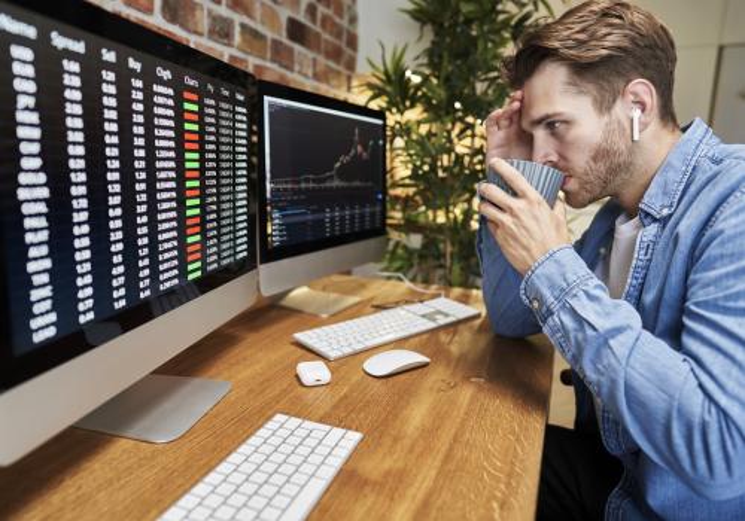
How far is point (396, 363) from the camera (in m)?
0.864
